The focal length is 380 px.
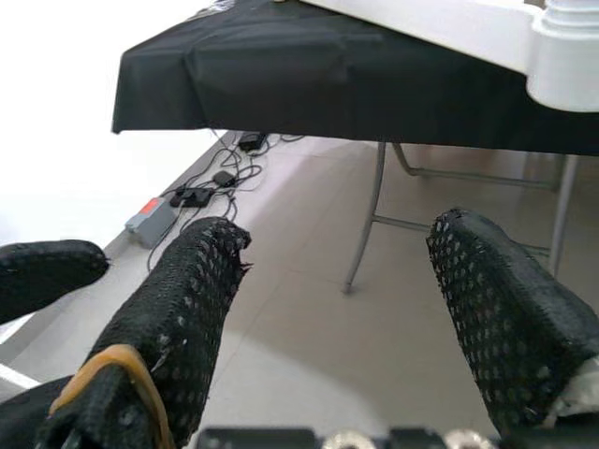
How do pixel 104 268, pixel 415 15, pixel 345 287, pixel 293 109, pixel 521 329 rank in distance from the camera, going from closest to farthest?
pixel 521 329 → pixel 104 268 → pixel 415 15 → pixel 293 109 → pixel 345 287

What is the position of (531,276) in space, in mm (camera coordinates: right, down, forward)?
(41, 10, 66)

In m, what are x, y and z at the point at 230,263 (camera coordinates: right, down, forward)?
(-0.016, 0.010, 0.091)

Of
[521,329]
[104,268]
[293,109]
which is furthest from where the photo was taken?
[293,109]

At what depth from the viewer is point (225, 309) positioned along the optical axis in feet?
0.279

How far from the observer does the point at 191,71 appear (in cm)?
51.1

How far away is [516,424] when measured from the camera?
62 mm

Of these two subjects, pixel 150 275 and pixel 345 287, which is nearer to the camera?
pixel 150 275

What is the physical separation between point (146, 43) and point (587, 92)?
23.56 inches

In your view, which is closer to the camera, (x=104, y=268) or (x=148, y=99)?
(x=104, y=268)

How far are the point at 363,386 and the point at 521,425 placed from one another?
2.739 feet

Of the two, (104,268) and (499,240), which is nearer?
(499,240)

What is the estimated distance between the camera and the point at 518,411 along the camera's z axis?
63 millimetres

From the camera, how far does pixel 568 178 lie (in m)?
0.667

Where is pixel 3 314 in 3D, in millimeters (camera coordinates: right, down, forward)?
(-102, 32, 130)

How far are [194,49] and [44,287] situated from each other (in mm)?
444

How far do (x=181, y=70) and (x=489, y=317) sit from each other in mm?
540

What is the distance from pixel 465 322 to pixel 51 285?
0.143 meters

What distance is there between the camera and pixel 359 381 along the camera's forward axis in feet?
2.736

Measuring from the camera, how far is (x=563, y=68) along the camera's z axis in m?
0.174

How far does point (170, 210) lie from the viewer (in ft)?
4.787

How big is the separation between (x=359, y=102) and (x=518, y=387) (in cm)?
34.8

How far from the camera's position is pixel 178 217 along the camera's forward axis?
1493 millimetres
